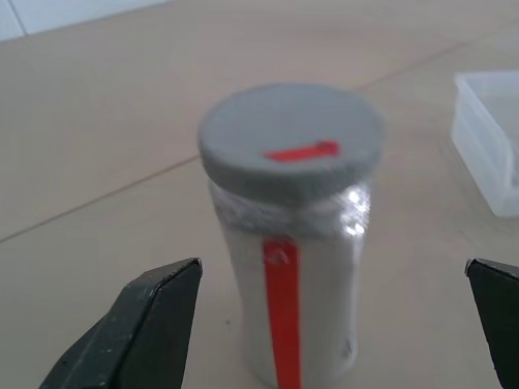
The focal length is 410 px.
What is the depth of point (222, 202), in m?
0.107
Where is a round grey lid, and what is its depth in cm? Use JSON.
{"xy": [288, 144], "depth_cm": 10.2}
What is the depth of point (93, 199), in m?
0.270
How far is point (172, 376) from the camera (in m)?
0.082
